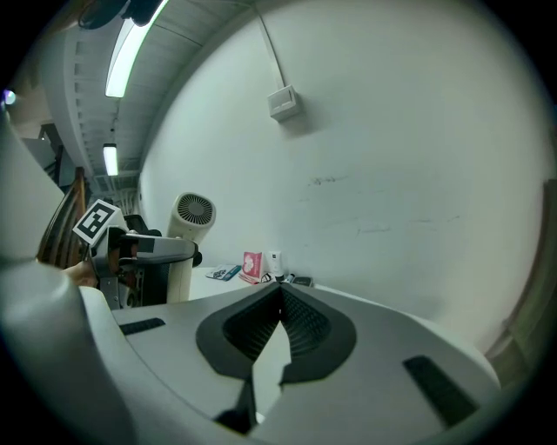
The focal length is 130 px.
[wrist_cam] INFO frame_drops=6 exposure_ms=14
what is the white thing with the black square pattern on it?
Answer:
It's a fiducial marker, like an ArUco tag.
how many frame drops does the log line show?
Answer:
The log line shows 6 frame drops.
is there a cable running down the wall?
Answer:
Yes, a cable runs down the wall to a small white box.
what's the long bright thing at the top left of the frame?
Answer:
It's a fluorescent-style ceiling light.
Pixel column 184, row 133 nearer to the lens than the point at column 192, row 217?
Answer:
no
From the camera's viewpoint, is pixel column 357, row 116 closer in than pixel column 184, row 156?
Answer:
yes
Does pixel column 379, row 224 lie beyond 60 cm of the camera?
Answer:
no
